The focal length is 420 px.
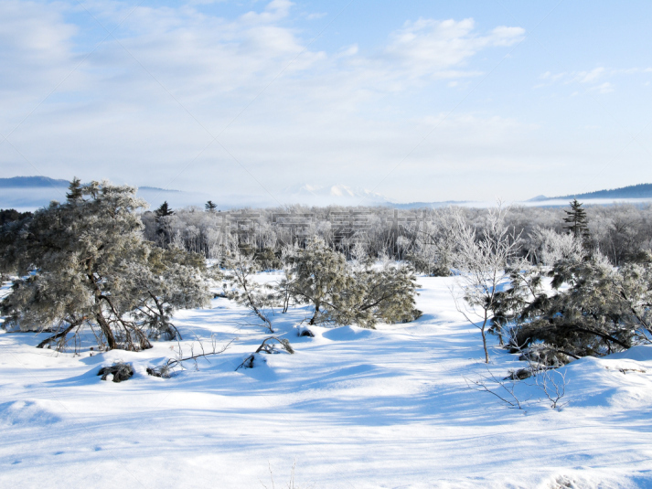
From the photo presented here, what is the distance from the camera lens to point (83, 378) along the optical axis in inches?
341

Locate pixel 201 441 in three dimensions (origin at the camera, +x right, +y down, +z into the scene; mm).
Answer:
(-1382, 2187, 4709)

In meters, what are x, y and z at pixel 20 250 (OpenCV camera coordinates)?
(-8.85, 0.19, 12.23)

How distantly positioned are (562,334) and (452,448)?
22.1ft

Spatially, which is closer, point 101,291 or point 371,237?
point 101,291

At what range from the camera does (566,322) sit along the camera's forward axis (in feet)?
32.4

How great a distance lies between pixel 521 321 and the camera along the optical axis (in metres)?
11.8

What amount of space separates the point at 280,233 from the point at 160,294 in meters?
62.5

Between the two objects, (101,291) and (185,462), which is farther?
(101,291)

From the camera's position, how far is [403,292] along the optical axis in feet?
60.0

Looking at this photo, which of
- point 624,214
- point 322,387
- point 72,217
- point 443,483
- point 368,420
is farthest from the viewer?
point 624,214

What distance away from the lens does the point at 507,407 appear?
20.7ft

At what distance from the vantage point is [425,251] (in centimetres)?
5062

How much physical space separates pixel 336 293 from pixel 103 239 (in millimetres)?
8675

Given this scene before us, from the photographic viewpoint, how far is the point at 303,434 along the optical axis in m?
5.27

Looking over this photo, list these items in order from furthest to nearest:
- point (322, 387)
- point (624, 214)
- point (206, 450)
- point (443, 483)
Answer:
point (624, 214) → point (322, 387) → point (206, 450) → point (443, 483)

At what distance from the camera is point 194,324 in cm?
1840

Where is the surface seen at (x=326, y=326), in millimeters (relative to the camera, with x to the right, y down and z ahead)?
(36, 3301, 17016)

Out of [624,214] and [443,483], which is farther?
[624,214]

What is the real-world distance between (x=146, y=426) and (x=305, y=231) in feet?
235

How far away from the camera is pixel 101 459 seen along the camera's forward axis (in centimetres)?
404

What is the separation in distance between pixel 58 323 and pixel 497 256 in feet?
48.5

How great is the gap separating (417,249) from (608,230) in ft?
90.4
